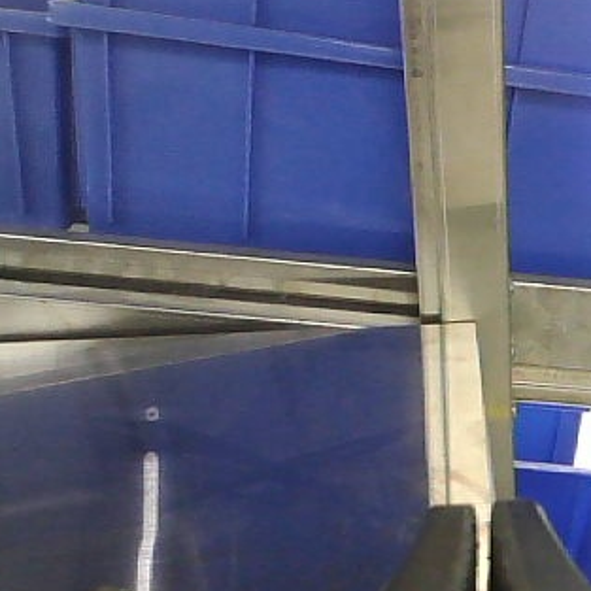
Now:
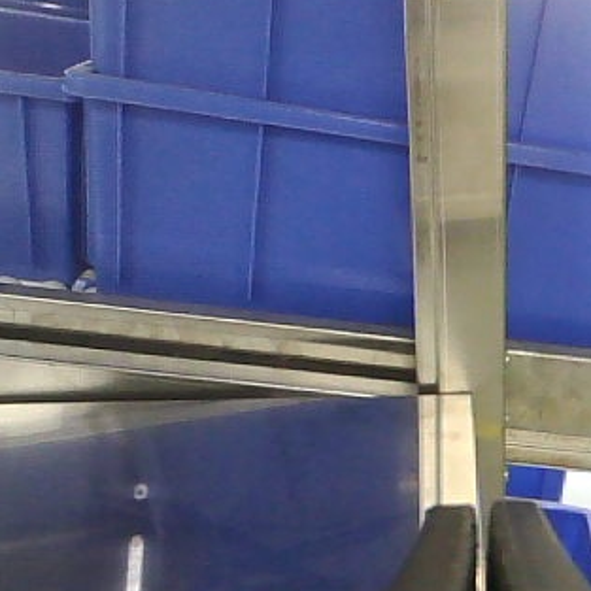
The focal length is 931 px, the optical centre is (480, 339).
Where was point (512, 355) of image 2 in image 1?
[517, 287]
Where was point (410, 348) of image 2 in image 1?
[412, 282]
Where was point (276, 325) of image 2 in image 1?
[274, 261]
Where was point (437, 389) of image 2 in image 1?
[440, 319]
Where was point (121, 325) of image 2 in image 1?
[115, 264]
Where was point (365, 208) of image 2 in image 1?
[362, 138]
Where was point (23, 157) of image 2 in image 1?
[12, 98]
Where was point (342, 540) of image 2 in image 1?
[344, 452]
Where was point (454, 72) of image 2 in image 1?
out of view
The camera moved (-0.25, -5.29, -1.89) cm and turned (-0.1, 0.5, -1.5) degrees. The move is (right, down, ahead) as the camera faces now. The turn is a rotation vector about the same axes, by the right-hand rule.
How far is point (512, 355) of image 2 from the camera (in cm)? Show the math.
Match in image 1: (517, 287)
Lens distortion: small
Without the rotation = (517, 287) rotated by (0.1, -0.5, 1.5) degrees = (510, 286)
Shift in y = 286 − 355 = -69 px
Pixels from centre = 286 − 339 = -53 px
Depth = (focal length × move down − pixels from centre × move ahead) ÷ shift = (931 × (-5.29) − (-53) × (-1.89)) ÷ (-69) = (-4924.99 − 100.17) ÷ (-69) = -5025.16 ÷ (-69) = 72.8 cm
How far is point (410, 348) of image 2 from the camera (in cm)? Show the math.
Match in image 1: (412, 282)
Lens distortion: small
Without the rotation = (412, 282) rotated by (0.1, -0.5, 1.5) degrees = (405, 278)
Shift in y = 278 − 348 = -70 px
Pixels from centre = 278 − 339 = -61 px
Depth = (focal length × move down − pixels from centre × move ahead) ÷ shift = (931 × (-5.29) − (-61) × (-1.89)) ÷ (-70) = (-4924.99 − 115.29) ÷ (-70) = -5040.28 ÷ (-70) = 72.0 cm
